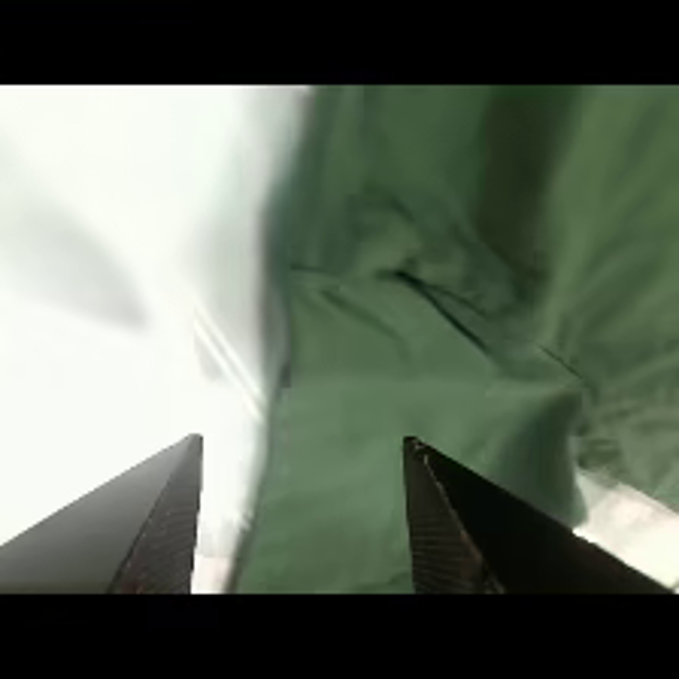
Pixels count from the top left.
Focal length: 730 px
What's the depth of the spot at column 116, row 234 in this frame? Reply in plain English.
Somewhere near 17 cm.
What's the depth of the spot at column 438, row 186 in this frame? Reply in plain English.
Somewhere near 22 cm.
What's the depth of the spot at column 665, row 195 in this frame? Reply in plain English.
Somewhere near 27 cm.
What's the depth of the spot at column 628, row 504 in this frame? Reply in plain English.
Somewhere near 48 cm.
